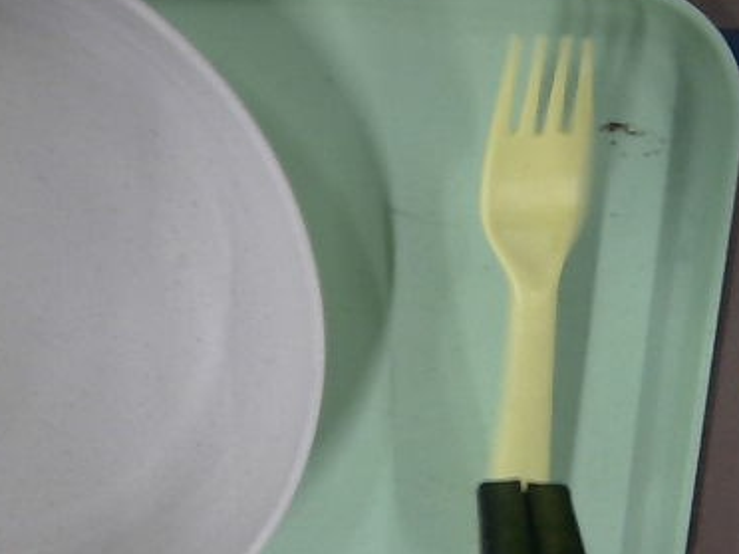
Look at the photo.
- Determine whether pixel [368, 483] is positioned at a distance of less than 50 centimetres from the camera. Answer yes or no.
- Yes.
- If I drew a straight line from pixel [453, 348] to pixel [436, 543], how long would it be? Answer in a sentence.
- Measured in 3D, the distance from pixel [453, 348] to pixel [436, 543] is 5.9 centimetres.
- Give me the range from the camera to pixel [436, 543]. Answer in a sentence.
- The depth of pixel [436, 543] is 26.8 centimetres.
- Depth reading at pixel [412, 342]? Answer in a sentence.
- The depth of pixel [412, 342] is 25.1 centimetres.
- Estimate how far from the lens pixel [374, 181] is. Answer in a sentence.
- The camera depth at pixel [374, 181] is 23.8 centimetres.
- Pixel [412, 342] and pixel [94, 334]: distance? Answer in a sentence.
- The real-world distance between pixel [412, 342] and pixel [94, 334] is approximately 8.3 centimetres.
